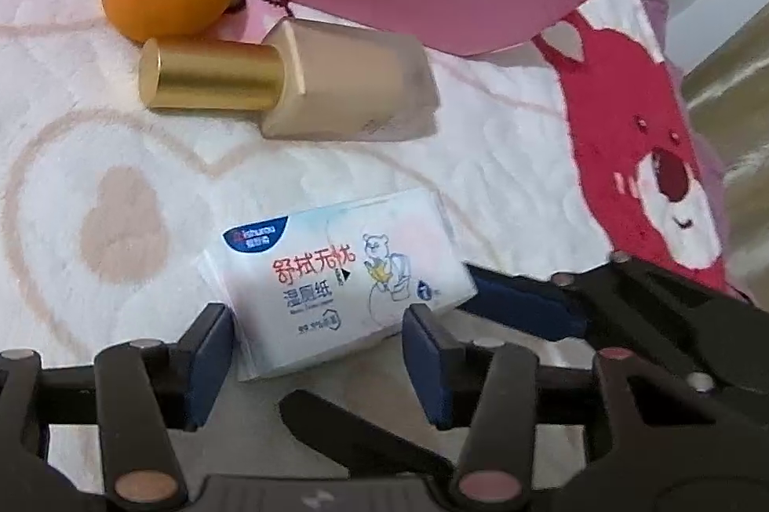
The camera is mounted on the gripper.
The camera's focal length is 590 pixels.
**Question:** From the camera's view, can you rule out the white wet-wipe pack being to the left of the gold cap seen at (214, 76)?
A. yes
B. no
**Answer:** A

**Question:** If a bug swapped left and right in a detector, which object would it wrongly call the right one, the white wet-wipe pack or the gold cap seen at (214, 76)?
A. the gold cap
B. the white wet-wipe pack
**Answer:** A

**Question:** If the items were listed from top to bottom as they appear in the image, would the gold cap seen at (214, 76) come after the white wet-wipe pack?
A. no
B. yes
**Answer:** A

